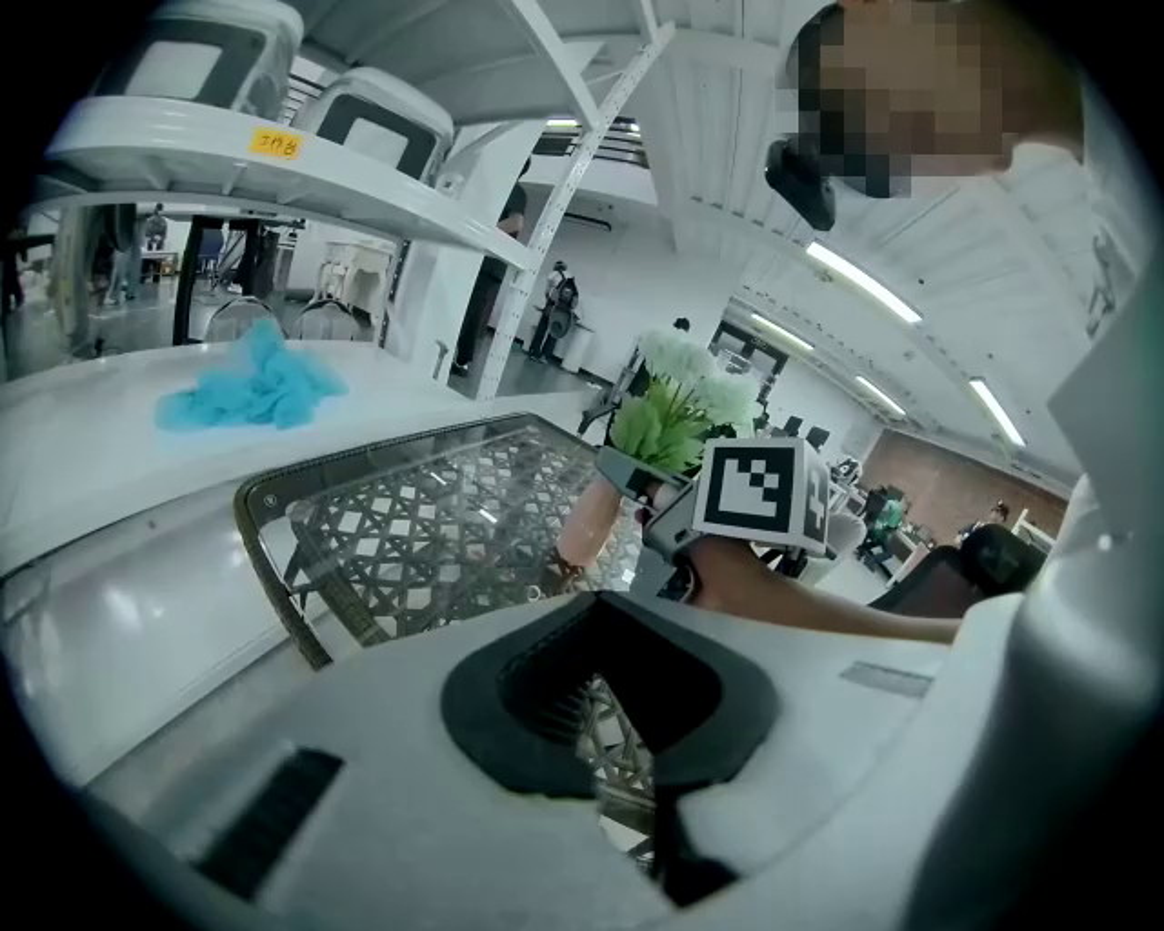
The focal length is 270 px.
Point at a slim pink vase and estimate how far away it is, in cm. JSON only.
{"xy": [592, 519], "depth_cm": 30.0}
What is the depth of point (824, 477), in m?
0.15
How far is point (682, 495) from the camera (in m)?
0.18
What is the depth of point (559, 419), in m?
2.33
